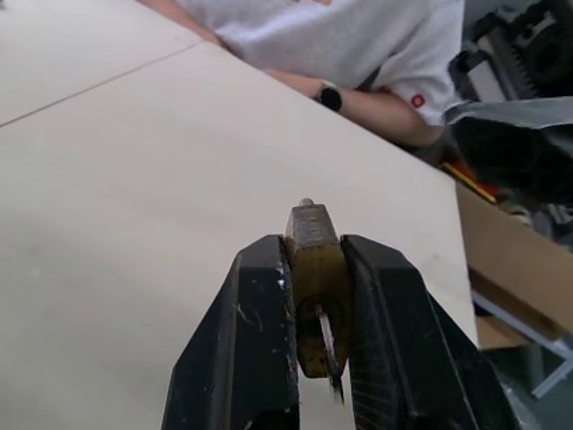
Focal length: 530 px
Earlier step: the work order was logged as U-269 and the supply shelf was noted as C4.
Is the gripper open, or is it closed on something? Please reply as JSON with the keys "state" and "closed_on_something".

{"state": "closed", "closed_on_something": true}

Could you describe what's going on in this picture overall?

Two dark gripper fingers hold a brass-coloured padlock, with a key sticking out of it, above a pale table. A person in a light top, wearing a watch, rests their arms on the far edge. To the right are a cardboard box and some dark, blurry clutter.

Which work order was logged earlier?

The work order logged earlier was U-269.

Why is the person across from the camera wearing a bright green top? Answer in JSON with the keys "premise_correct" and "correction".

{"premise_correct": false, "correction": "The top is not bright green; it is white or light grey."}

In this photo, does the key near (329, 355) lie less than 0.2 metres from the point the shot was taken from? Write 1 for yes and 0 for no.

1

